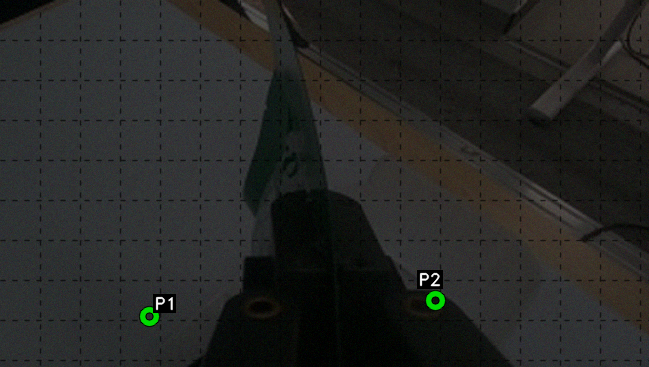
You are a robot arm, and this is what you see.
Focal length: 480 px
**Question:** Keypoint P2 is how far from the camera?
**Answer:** I'd say 7.6 centimetres.

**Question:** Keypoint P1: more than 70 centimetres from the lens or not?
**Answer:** No

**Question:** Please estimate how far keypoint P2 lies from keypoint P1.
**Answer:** I get 30.6 centimetres.

